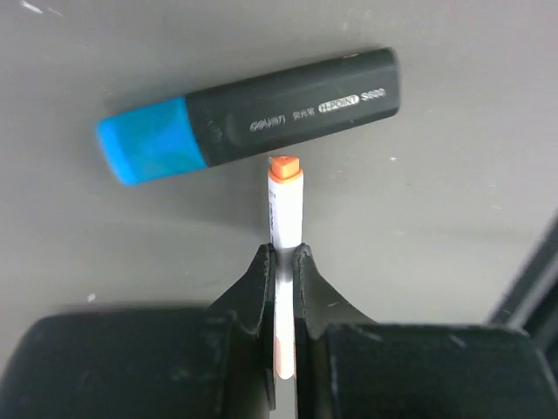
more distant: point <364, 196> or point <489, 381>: point <364, 196>
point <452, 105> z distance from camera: 13.3 cm
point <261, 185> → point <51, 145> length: 8.4 cm
